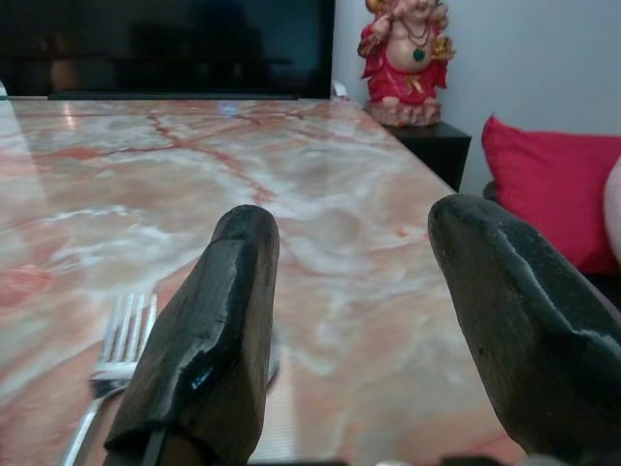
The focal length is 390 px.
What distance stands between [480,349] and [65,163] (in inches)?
19.62

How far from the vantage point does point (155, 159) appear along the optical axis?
0.46 metres

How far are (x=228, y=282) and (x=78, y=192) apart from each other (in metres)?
0.38

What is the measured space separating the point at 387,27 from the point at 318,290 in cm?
126.9

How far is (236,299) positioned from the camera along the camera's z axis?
2.40 inches

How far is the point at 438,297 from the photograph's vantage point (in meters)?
0.24

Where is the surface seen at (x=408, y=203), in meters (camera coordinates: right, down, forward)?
(0.092, -0.023, 0.364)

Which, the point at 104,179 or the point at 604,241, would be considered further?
the point at 604,241

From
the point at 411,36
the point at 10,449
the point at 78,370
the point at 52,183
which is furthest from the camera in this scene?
the point at 411,36

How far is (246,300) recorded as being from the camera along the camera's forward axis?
0.204 ft

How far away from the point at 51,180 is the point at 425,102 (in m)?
1.27

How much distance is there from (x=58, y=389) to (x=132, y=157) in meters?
0.35

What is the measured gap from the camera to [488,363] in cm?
7.4

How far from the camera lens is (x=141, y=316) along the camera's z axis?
0.21 m

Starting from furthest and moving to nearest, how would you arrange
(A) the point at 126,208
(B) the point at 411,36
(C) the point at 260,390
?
(B) the point at 411,36 → (A) the point at 126,208 → (C) the point at 260,390

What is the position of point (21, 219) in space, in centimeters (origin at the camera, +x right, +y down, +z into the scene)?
(-24.0, -0.7, 32.1)

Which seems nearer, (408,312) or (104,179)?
(408,312)

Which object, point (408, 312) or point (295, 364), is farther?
point (408, 312)

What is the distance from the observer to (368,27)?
129.5 cm

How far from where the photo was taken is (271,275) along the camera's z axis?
3.41 inches

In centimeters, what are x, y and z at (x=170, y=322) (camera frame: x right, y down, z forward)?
(-2.2, 1.5, 6.1)

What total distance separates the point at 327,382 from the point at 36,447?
0.389 feet

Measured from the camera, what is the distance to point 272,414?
0.539 feet
